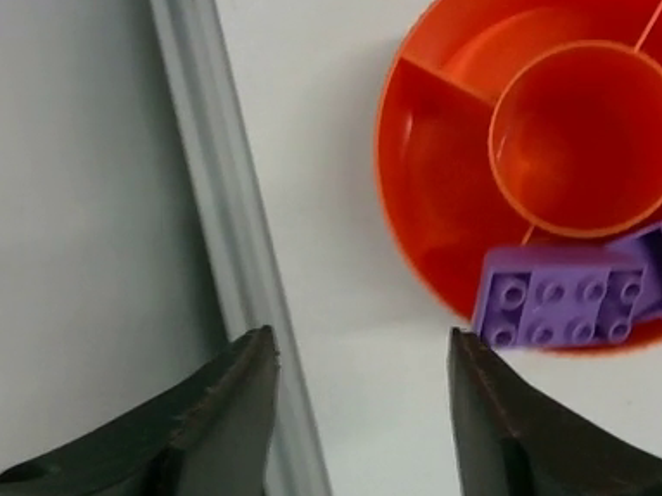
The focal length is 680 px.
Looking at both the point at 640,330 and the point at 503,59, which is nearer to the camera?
the point at 640,330

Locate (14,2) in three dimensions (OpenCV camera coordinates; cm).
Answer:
(-14.9, -11.6, 33.4)

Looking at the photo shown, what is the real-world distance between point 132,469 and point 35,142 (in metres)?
0.286

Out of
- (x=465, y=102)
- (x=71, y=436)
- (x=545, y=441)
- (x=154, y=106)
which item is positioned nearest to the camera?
(x=545, y=441)

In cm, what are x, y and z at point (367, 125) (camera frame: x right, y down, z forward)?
(1.9, -6.2, 34.6)

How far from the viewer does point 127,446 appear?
85mm

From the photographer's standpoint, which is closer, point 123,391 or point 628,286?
point 628,286

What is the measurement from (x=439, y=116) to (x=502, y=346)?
0.350 feet

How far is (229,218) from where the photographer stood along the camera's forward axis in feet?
1.227

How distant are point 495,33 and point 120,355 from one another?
24.0 centimetres

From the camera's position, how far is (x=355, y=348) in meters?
0.351

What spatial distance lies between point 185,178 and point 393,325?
17.2 centimetres

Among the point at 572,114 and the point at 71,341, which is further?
the point at 71,341

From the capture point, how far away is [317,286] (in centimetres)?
35.5

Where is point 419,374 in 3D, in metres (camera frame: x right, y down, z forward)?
(0.045, 0.064, 0.343)

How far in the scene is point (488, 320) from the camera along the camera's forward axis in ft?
0.740

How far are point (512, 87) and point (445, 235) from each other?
8.1cm

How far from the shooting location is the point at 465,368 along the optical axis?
0.382ft

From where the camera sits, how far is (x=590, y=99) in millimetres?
262

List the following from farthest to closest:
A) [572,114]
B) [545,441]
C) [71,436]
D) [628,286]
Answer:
[71,436]
[572,114]
[628,286]
[545,441]

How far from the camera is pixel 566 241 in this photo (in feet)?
0.788

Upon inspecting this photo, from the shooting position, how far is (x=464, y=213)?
283 mm

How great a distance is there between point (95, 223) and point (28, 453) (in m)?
0.120
